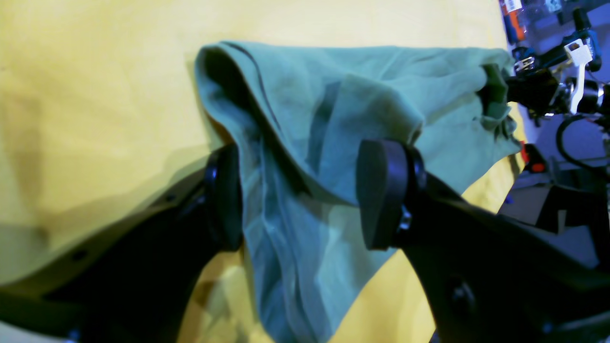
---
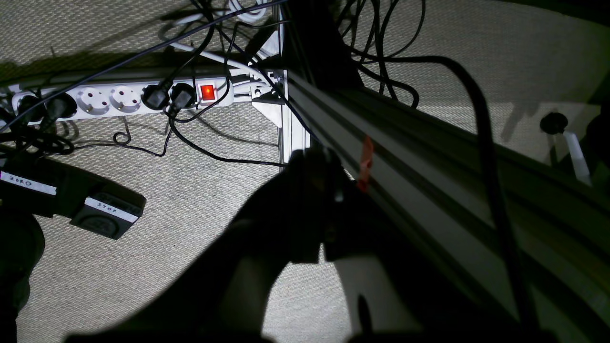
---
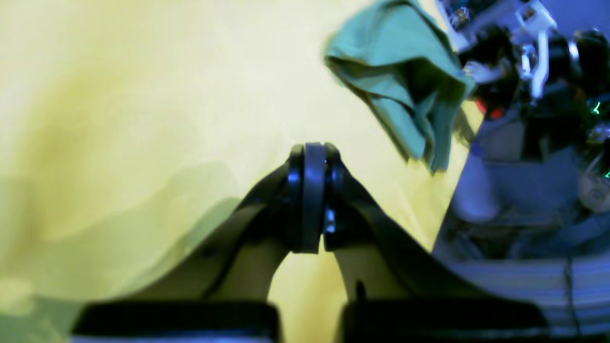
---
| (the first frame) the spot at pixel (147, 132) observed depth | 11 cm |
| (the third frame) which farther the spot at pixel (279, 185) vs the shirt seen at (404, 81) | the shirt seen at (404, 81) |
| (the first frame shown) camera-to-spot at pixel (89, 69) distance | 10 cm |
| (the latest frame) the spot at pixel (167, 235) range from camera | 14 cm |
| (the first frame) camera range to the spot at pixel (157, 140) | 11 cm |
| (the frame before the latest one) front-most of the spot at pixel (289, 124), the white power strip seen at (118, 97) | the white power strip seen at (118, 97) |
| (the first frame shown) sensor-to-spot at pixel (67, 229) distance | 9 cm |
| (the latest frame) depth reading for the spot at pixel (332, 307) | 21 cm |
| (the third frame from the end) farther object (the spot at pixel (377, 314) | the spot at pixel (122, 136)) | the spot at pixel (377, 314) |
